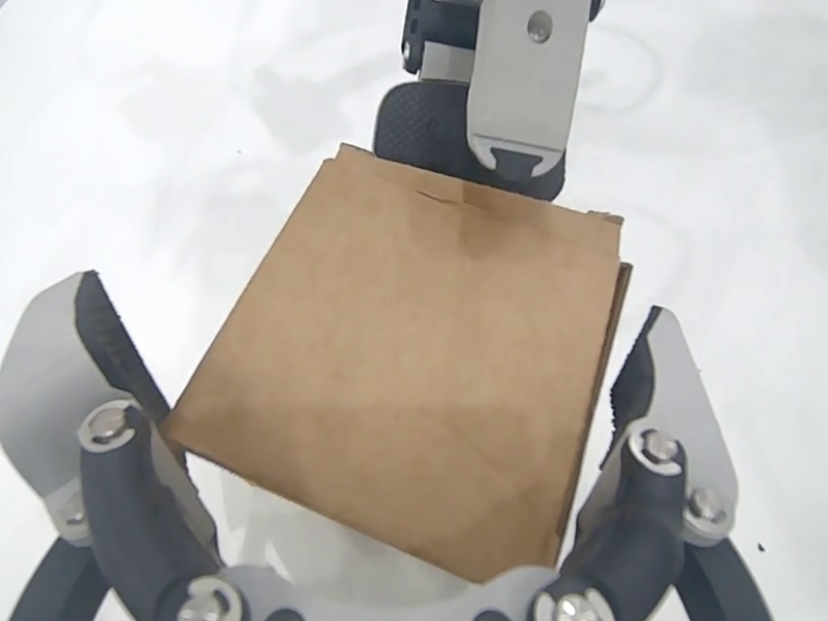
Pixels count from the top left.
The small brown cardboard carton at pixel (403, 353) is approximately three inches in width.
